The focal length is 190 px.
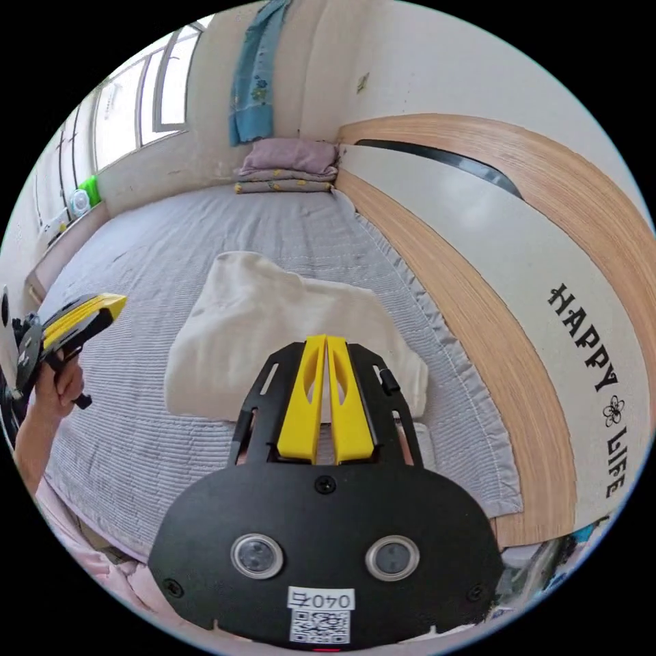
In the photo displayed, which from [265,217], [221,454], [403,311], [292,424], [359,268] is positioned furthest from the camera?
[265,217]

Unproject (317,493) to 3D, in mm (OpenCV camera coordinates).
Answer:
(-3, 43, 42)

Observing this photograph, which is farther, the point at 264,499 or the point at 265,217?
the point at 265,217

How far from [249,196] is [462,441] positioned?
1347 millimetres

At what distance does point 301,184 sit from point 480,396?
1.267m

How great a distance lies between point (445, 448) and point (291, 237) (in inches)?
26.49

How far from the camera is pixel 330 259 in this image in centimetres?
51.0

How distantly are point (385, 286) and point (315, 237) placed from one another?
31.1 cm

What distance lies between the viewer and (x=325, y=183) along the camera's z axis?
0.928 meters

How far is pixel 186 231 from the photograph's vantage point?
23.55 inches

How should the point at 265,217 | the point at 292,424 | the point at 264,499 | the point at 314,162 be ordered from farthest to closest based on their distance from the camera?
1. the point at 314,162
2. the point at 265,217
3. the point at 292,424
4. the point at 264,499

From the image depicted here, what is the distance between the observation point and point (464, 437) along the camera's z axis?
0.235 m

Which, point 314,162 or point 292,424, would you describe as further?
point 314,162

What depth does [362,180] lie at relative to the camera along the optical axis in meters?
0.627

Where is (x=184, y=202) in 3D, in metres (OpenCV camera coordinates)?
(-0.957, -0.878, 0.868)

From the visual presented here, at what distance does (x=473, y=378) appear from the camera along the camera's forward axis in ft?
0.896

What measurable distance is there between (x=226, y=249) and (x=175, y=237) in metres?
0.326

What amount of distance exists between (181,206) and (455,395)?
1575 mm

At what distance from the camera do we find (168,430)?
0.693 feet

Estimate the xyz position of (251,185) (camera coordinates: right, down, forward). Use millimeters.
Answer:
(-468, -902, 893)

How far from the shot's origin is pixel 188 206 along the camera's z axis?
81.8cm

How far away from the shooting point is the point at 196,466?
19.2 centimetres

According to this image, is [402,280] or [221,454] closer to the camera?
[221,454]
